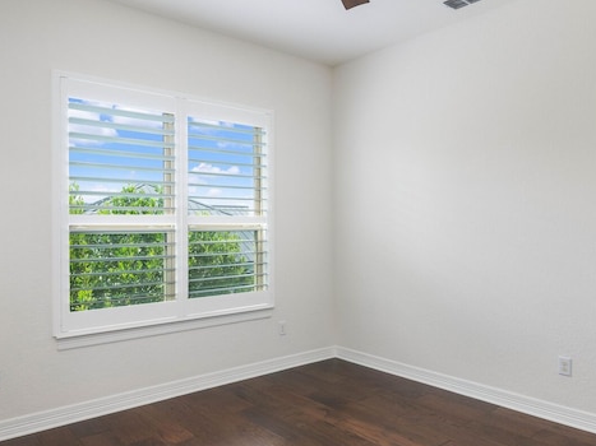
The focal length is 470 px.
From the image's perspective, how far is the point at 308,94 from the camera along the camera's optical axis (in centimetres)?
453

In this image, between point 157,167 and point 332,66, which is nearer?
point 157,167

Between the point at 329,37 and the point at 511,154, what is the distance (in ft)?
5.75

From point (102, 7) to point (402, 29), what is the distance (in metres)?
2.26

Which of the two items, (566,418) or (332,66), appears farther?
(332,66)

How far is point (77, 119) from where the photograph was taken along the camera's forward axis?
315cm

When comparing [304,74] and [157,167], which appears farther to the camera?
[304,74]

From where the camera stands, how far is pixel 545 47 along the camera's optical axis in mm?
3183

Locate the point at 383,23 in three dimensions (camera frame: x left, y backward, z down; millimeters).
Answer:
(-662, -3695, -1548)

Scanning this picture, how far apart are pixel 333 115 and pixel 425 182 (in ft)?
4.24

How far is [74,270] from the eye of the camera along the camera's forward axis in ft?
10.3

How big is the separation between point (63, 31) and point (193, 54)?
951 mm

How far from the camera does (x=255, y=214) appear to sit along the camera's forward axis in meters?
4.15

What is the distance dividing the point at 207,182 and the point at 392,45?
202cm

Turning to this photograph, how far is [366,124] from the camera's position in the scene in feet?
14.5

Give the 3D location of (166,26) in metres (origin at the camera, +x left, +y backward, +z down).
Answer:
(0.99, -3.59, -1.49)

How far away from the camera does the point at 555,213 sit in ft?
10.3

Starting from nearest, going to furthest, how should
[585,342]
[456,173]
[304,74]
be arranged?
[585,342] → [456,173] → [304,74]

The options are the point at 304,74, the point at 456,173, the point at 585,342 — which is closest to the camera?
the point at 585,342

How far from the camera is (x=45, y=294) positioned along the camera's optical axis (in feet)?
9.85

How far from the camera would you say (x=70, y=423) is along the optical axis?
3038 millimetres

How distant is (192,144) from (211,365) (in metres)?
1.77

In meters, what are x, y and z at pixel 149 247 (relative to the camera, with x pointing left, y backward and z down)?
(1.09, -3.46, 0.18)
